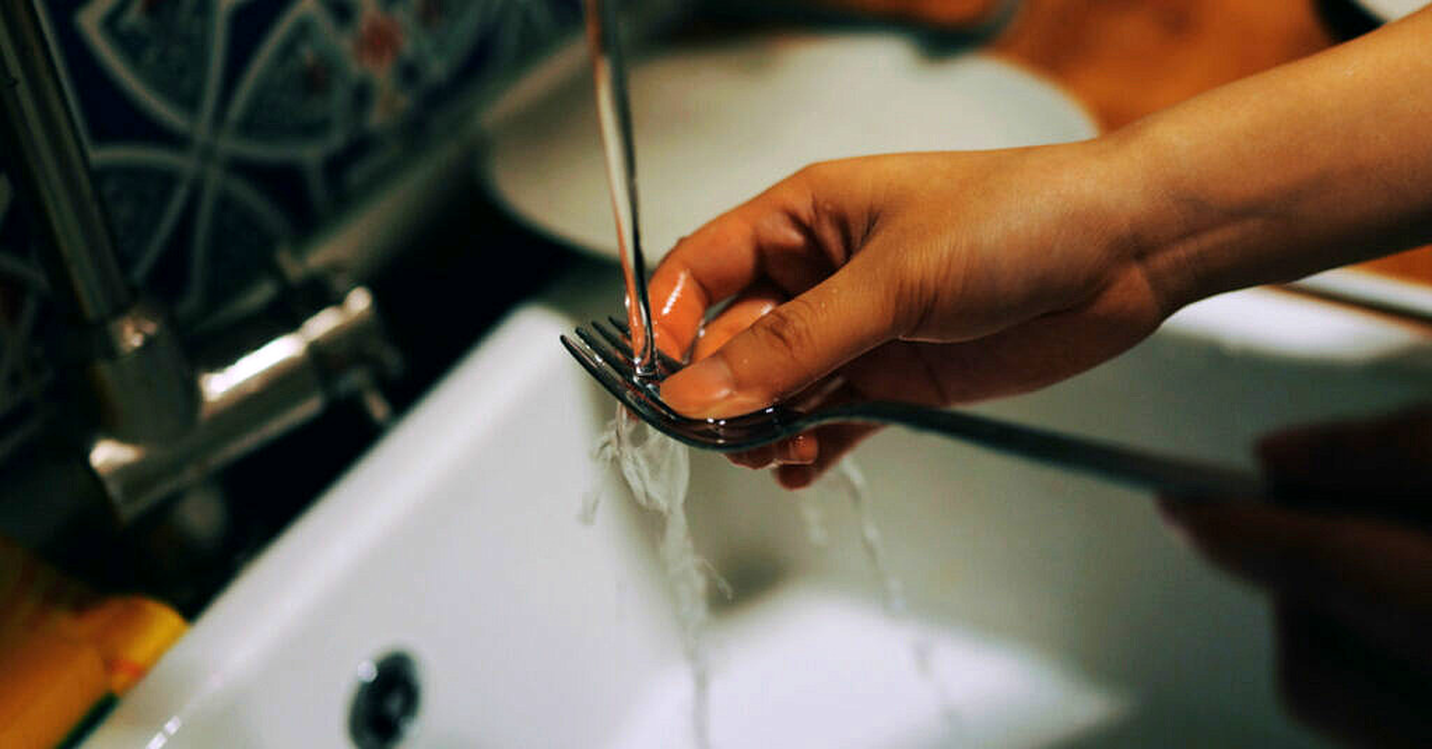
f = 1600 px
> Say how far the white plate near (760, 127) is from the fork near (934, 421). Roughly is fine. Write numbers in words.
twenty-six centimetres
> how far away is the white plate near (760, 127) from the camera in this shot
Roughly is fine. Write numbers in words.
sixty-four centimetres
> How far is the fork near (934, 421) from where the picture was taken? Roughly is fine. Write numbers in words.
forty-one centimetres
> Checking: how far is the spot at (192, 404) from my camera right now? Roughly is fine. Write numbers in words.
forty-eight centimetres
> Quick one: depth of the spot at (202, 71)? Roughly is fine. Write numbers in words.
fifty-five centimetres
